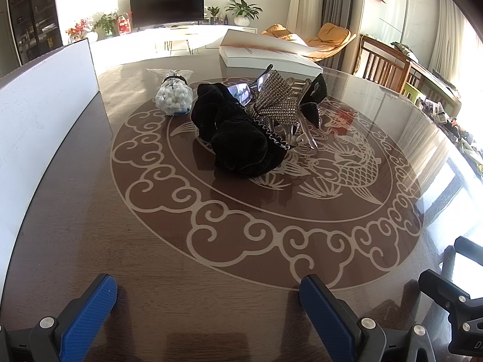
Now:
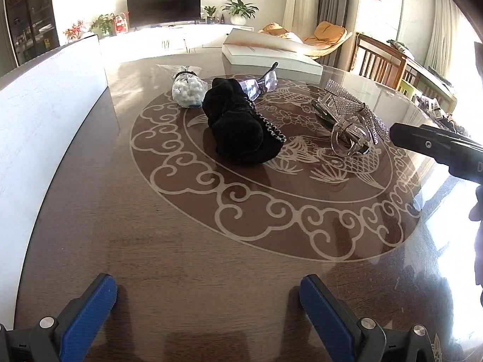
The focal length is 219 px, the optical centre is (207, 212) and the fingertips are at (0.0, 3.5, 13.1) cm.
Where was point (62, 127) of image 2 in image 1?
[45, 138]
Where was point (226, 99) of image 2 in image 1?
[218, 107]
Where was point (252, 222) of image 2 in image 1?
[227, 245]
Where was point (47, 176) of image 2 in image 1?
[30, 189]
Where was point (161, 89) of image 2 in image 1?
[150, 95]
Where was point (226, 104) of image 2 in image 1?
[220, 112]
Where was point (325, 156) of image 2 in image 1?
[317, 168]
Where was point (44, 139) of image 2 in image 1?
[27, 151]
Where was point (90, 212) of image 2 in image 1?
[66, 229]
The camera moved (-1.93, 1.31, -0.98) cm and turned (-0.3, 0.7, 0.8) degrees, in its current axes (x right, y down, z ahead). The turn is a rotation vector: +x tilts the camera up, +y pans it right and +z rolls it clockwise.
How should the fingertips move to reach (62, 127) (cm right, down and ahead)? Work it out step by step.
Same point in image 1: (45, 138)
Lens distortion: too large to triangulate
Depth by eye ≈ 18.2 cm
Right of the camera ≈ -15.5 cm
Down from the camera ≈ -9.1 cm
From the fingertips = (right, down, depth) - fingertips = (-15.5, -9.1, 18.2) - (0.0, 3.5, 13.1) = (-15.5, -12.6, 5.1) cm
Between the fingers? no
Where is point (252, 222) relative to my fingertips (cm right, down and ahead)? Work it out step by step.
Same point in image 1: (227, 245)
Lens distortion: small
Without the rotation = (227, 245) rotated by (0.3, -0.7, -0.8) degrees = (225, 244)
Disparity in x = 225 - 252 = -27 px
Pixels from centre = 225 - 207 = 18 px
Depth = (focal length × move right - pixels from centre × move ahead) / disparity = (219 × (-1.93) - 18 × (-0.98)) / (-27) = (-422.67 - (-17.64)) / (-27) = -405.03 / (-27) = 15.0 cm
Right of the camera = (x - centre x) × depth / focal length = (252 - 207) × 15.0 / 219 = 3.1 cm
Down from the camera = (y - centre y) × depth / focal length = (222 - 212) × 15.0 / 219 = 0.7 cm
From the fingertips = (right, down, depth) - fingertips = (3.1, 0.7, 15.0) - (0.0, 3.5, 13.1) = (3.1, -2.8, 1.9) cm
Between the fingers? no
